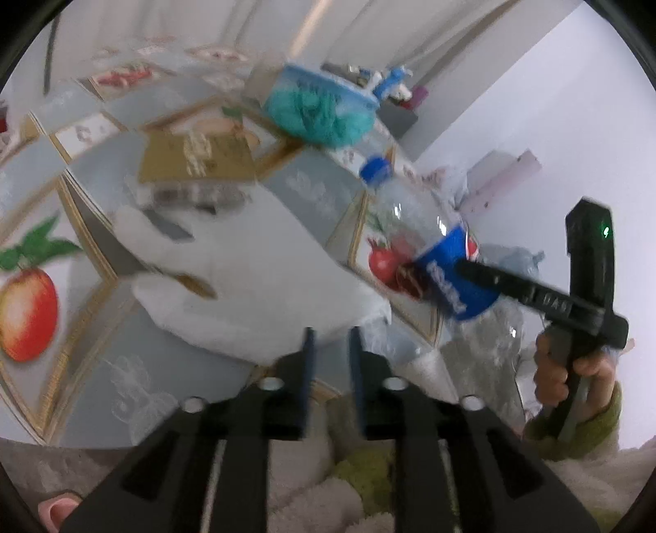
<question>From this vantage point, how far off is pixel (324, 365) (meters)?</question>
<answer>About 0.141 m from the camera.</answer>
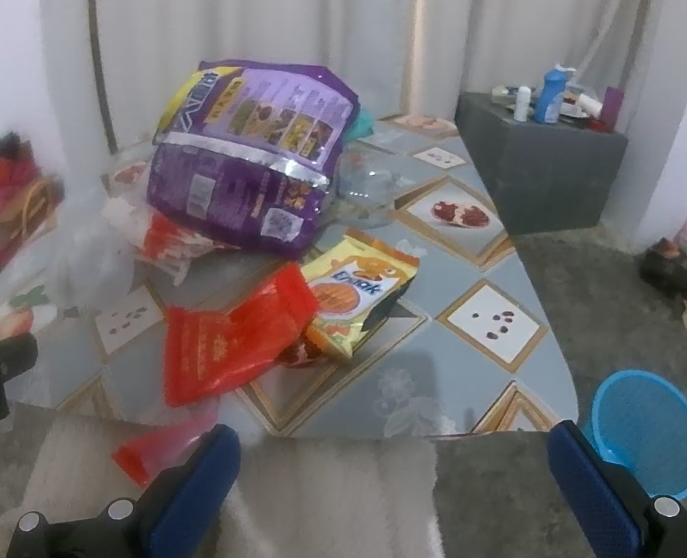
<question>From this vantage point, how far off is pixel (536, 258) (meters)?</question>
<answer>About 1.057 m from the camera.</answer>
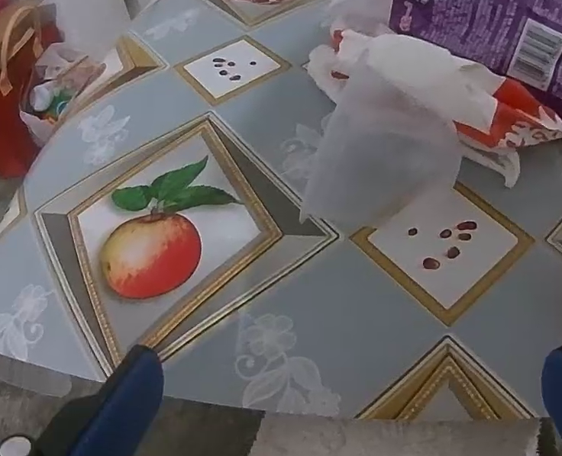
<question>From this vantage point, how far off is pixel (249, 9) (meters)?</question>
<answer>About 0.397 m from the camera.</answer>
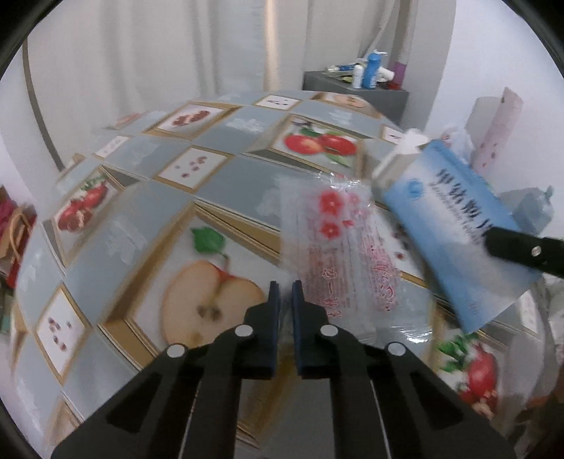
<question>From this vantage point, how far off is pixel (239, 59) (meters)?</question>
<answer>About 0.695 m from the camera.</answer>
